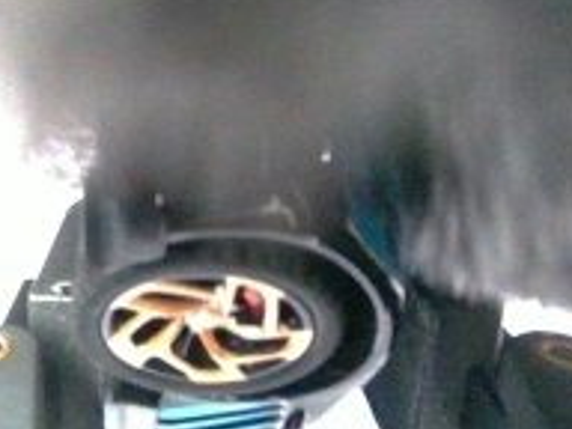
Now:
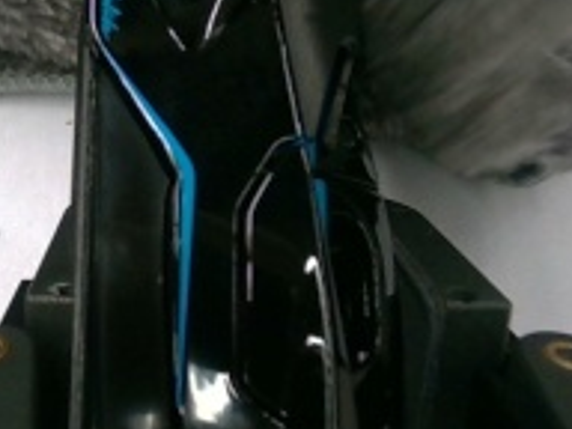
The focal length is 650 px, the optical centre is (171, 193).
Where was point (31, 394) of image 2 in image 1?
on the gripper
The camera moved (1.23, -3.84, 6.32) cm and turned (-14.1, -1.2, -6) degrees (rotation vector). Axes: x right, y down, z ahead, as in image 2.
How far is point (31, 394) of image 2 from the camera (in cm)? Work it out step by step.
In image 1: it moves with the camera, so can't triangulate
Depth by eye ~ 6.2 cm
